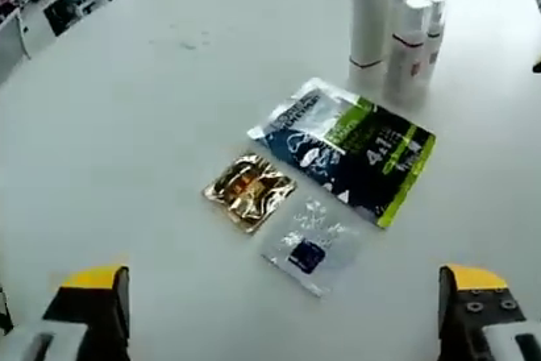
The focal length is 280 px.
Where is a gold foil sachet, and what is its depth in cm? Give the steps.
Position in the image: (249, 190)
Edge pixels: (227, 213), (272, 165)
Span in the image = √((272 - 227)² + (213 - 165)²) = 66 px
Actual span ≈ 6.0 cm
Distance from the camera = focal length × actual span / span in the image = 280 × 6.0 / 66 = 25.5 cm
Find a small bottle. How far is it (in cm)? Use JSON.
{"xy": [410, 13], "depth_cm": 21.0}
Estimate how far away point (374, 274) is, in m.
0.189
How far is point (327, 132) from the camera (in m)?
0.273
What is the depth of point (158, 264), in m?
0.205
